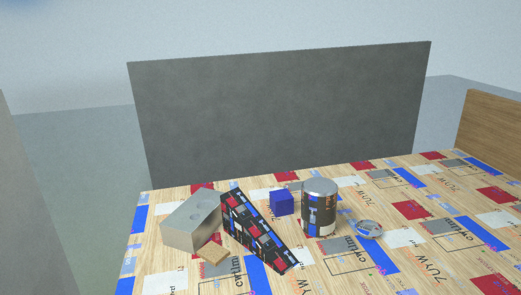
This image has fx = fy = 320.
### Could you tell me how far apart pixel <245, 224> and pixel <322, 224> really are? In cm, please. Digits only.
15.6

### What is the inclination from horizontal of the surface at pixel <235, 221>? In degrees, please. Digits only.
89

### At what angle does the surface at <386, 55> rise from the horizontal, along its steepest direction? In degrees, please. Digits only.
90

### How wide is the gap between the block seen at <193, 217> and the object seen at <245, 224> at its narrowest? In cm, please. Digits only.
1.7

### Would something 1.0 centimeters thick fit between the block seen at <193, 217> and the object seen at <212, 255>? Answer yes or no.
No

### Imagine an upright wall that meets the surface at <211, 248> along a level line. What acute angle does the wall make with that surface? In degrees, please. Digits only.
90

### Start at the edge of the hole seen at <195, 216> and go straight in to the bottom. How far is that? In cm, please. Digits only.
1.2

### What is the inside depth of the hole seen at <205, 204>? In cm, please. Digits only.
0.7

